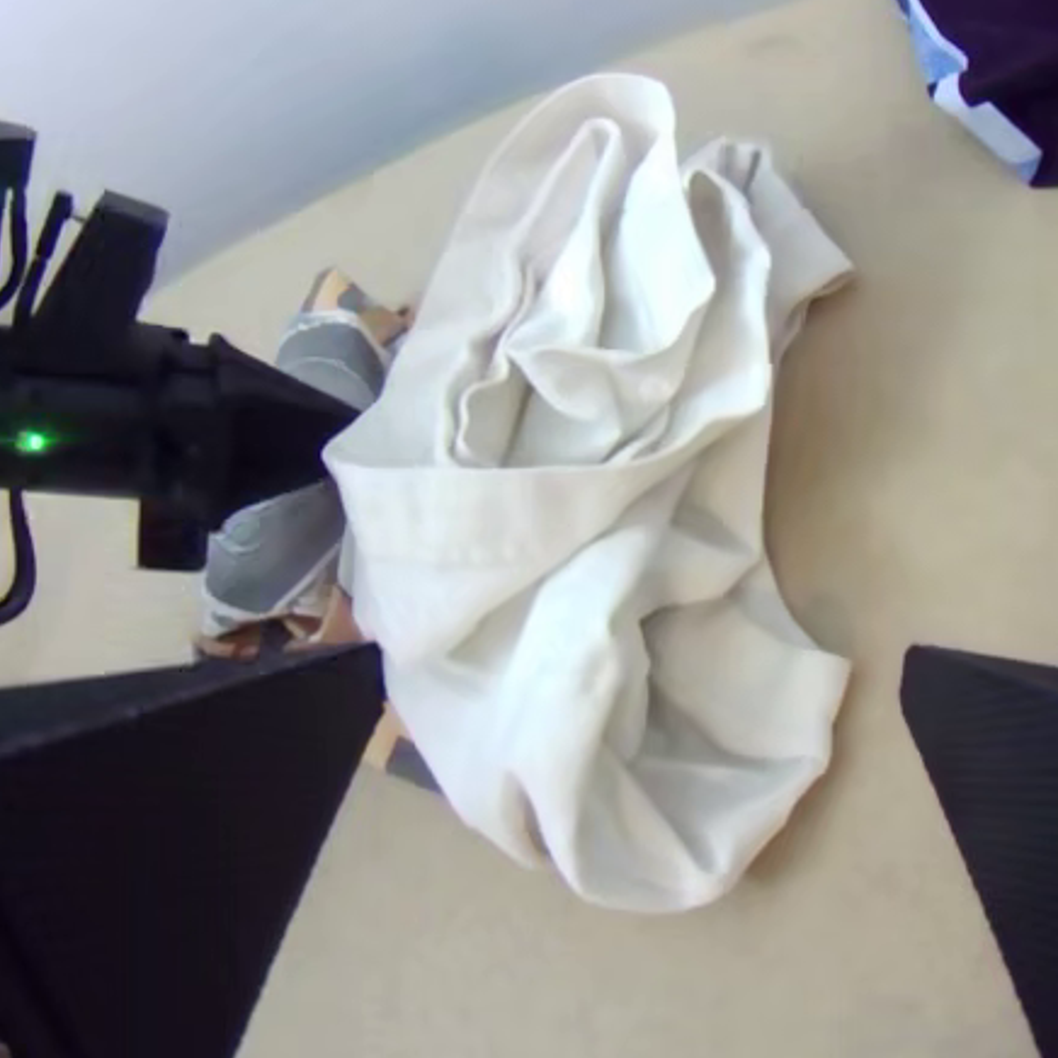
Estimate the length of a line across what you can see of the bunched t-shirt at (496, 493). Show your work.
Actual span ≈ 13.1 cm
Edge pixels: (340, 493), (765, 493)
Span in the image = 765 − 340 = 425 px
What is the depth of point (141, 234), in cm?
22.3
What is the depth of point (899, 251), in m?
0.319
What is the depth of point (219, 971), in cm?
6.2
